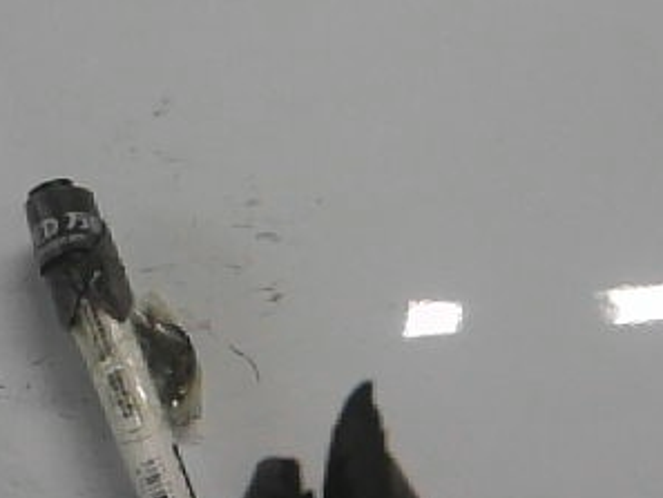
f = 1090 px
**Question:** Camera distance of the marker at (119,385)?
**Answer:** 30.0 cm

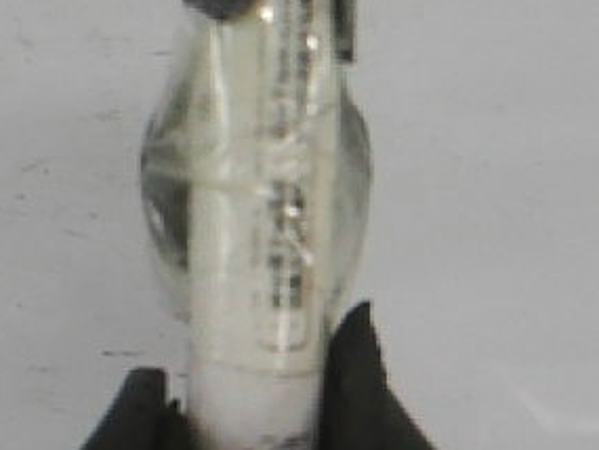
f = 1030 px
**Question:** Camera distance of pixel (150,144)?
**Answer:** 11.4 cm

